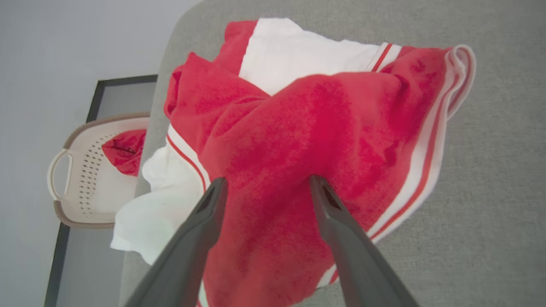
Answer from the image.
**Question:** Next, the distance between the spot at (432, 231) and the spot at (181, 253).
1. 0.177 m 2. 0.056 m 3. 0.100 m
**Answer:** 1. 0.177 m

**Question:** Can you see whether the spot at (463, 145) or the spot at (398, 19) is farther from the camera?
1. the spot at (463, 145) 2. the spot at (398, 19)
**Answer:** 2. the spot at (398, 19)

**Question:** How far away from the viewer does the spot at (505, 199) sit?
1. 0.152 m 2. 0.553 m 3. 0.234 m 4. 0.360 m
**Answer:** 1. 0.152 m

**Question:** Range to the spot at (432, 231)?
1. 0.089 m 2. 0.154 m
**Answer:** 2. 0.154 m

